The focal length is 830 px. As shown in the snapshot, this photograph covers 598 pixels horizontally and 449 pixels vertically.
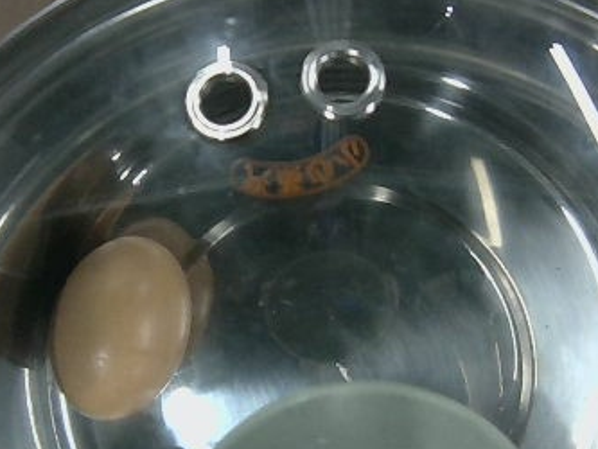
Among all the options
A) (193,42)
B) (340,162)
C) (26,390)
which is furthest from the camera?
(340,162)

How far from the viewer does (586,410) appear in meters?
0.27

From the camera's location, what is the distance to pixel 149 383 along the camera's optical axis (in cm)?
25.4

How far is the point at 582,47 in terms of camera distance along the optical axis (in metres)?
0.19

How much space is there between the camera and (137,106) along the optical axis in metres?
0.21

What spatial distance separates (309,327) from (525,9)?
13.3 centimetres

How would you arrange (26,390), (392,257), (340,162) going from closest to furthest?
1. (26,390)
2. (340,162)
3. (392,257)

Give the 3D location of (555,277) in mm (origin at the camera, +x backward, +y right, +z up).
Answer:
(-273, 85, -18)

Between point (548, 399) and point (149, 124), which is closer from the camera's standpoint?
point (149, 124)

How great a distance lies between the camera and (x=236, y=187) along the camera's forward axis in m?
0.26

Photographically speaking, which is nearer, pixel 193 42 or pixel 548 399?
pixel 193 42

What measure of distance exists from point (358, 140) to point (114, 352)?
0.10 m

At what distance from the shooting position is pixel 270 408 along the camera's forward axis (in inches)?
6.25

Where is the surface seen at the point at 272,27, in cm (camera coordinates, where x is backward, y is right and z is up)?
(-20.3, -0.7, 4.8)

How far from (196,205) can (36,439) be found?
0.08 meters

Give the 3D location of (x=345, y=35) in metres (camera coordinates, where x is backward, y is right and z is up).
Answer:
(-0.207, 0.012, 0.047)

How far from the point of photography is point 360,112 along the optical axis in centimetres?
24.2

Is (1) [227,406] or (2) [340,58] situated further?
(1) [227,406]

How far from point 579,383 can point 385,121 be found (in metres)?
0.11

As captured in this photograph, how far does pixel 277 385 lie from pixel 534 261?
9.5 cm

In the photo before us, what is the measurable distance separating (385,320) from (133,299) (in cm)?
8.8

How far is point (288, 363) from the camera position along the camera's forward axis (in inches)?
11.06

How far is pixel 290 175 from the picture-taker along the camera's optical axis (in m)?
0.26
